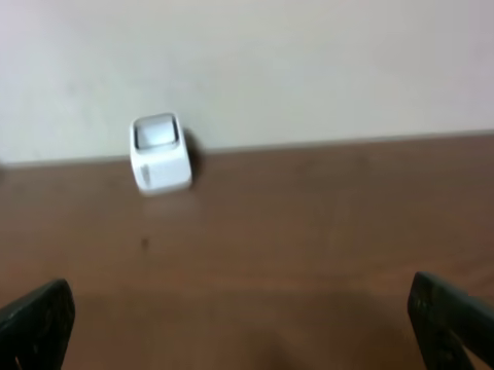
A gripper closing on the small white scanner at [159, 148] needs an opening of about 0.086 metres.
